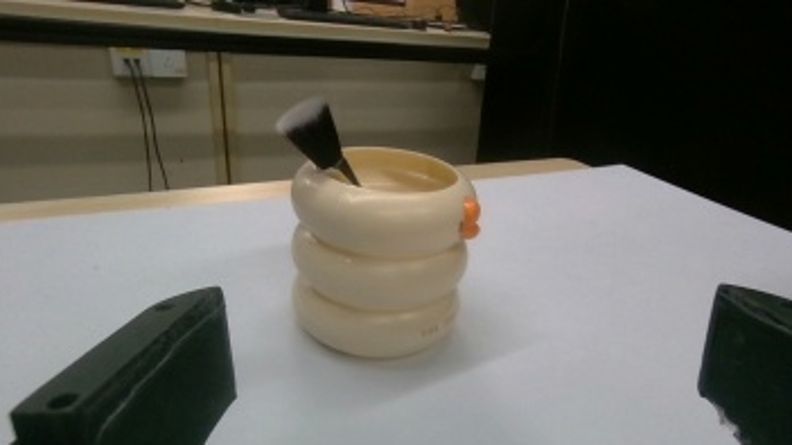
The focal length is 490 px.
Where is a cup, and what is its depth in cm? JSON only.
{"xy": [382, 231], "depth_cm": 23.5}
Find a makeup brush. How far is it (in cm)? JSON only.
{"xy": [305, 123], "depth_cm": 22.8}
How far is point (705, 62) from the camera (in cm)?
112.7
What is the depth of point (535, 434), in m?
0.246
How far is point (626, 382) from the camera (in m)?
0.289
